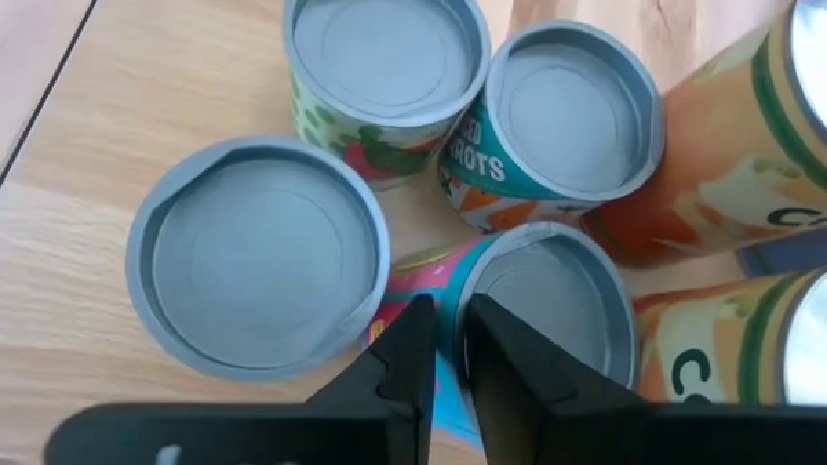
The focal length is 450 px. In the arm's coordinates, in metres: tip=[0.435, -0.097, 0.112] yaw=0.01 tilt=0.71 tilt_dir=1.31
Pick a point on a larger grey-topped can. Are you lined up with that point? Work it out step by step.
Larger grey-topped can: pixel (257, 268)
Going straight down, the gripper lands at: (404, 336)
Gap right in the picture ≈ -0.050 m
Gap up in the picture ≈ 0.011 m
Picture right, in the arm's axes = (cos(yaw), sin(yaw)) = (cos(0.01), sin(0.01)) = (1.000, 0.010)
Picture up, in the arm's axes = (-sin(yaw), cos(yaw)) = (-0.010, 1.000)
Move = gap right × picture right + gap up × picture up = -0.050 × (1.000, 0.010) + 0.011 × (-0.010, 1.000) = (-0.050, 0.010) m
New position = tip + move = (0.435, -0.097) + (-0.050, 0.010) = (0.385, -0.087) m
Length of the move = √((-0.050)² + 0.010²) = 0.051 m
Lined up (within 0.02 m)? 0.051 ≥ 0.02, so no
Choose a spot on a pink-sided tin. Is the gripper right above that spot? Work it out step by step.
Pink-sided tin: pixel (547, 312)
Going straight down, the gripper lands at: (404, 336)
Gap right in the picture ≈ 0.028 m
Gap up in the picture ≈ 0.002 m
Picture right, in the arm's axes = (cos(yaw), sin(yaw)) = (cos(0.01), sin(0.01)) = (1.000, 0.010)
Picture up, in the arm's axes = (-sin(yaw), cos(yaw)) = (-0.010, 1.000)
Move = gap right × picture right + gap up × picture up = 0.028 × (1.000, 0.010) + 0.002 × (-0.010, 1.000) = (0.028, 0.002) m
New position = tip + move = (0.435, -0.097) + (0.028, 0.002) = (0.463, -0.095) m
Length of the move = √(0.028² + 0.002²) = 0.028 m
Lined up (within 0.02 m)? 0.028 ≥ 0.02, so no
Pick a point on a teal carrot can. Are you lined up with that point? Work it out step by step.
Teal carrot can: pixel (571, 115)
Going straight down, the gripper lands at: (404, 336)
Gap right in the picture ≈ 0.044 m
Gap up in the picture ≈ 0.068 m
Picture right, in the arm's axes = (cos(yaw), sin(yaw)) = (cos(0.01), sin(0.01)) = (1.000, 0.010)
Picture up, in the arm's axes = (-sin(yaw), cos(yaw)) = (-0.010, 1.000)
Move = gap right × picture right + gap up × picture up = 0.044 × (1.000, 0.010) + 0.068 × (-0.010, 1.000) = (0.043, 0.068) m
New position = tip + move = (0.435, -0.097) + (0.043, 0.068) = (0.478, -0.029) m
Length of the move = √(0.043² + 0.068²) = 0.080 m
Lined up (within 0.02 m)? 0.080 ≥ 0.02, so no
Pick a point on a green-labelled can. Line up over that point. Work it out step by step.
Green-labelled can: pixel (382, 54)
Going straight down, the gripper lands at: (404, 336)
Gap right in the picture ≈ -0.020 m
Gap up in the picture ≈ 0.079 m
Picture right, in the arm's axes = (cos(yaw), sin(yaw)) = (cos(0.01), sin(0.01)) = (1.000, 0.010)
Picture up, in the arm's axes = (-sin(yaw), cos(yaw)) = (-0.010, 1.000)
Move = gap right × picture right + gap up × picture up = -0.020 × (1.000, 0.010) + 0.079 × (-0.010, 1.000) = (-0.021, 0.079) m
New position = tip + move = (0.435, -0.097) + (-0.021, 0.079) = (0.414, -0.018) m
Length of the move = √((-0.021)² + 0.079²) = 0.082 m
Lined up before the move (within 0.02 m)? 0.082 ≥ 0.02, so no
